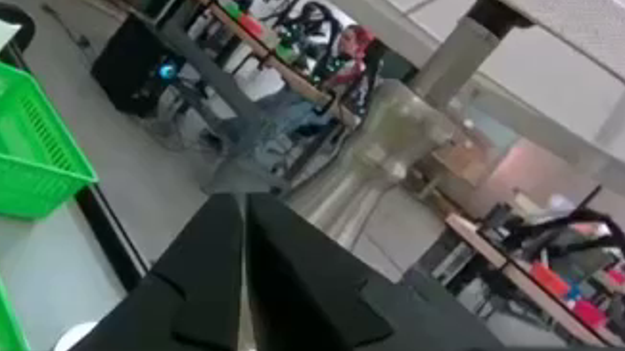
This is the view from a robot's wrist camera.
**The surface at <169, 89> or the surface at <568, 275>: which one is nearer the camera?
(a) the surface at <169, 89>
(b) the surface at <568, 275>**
b

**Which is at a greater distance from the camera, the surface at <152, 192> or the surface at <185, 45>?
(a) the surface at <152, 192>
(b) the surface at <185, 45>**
b

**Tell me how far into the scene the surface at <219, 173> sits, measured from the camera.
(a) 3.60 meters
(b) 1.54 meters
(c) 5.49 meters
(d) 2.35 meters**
a

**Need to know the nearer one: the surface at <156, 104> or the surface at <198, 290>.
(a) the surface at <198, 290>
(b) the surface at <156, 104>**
a

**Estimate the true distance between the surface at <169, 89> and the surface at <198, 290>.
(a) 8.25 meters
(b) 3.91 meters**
b

